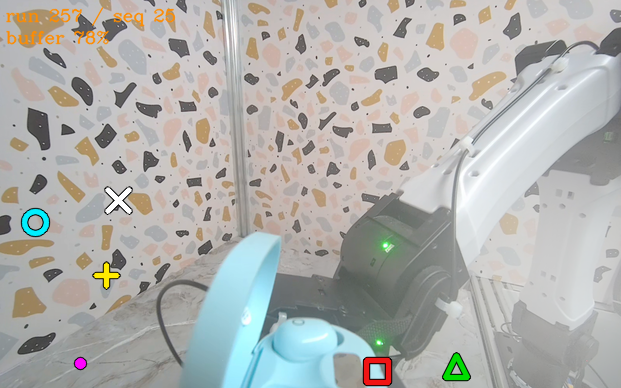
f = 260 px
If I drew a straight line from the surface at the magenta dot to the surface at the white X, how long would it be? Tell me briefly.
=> ~288 millimeters
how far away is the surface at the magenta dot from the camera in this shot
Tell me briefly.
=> Depth: 410 millimeters.
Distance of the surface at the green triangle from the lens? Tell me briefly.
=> Somewhere near 427 millimeters.
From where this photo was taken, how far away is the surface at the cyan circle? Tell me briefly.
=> Somewhere near 439 millimeters.
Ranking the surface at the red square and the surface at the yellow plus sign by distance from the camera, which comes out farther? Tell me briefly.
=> It's the surface at the yellow plus sign.
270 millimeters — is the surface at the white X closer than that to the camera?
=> no
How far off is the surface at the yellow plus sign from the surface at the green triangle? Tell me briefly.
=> Looks like 704 millimeters.
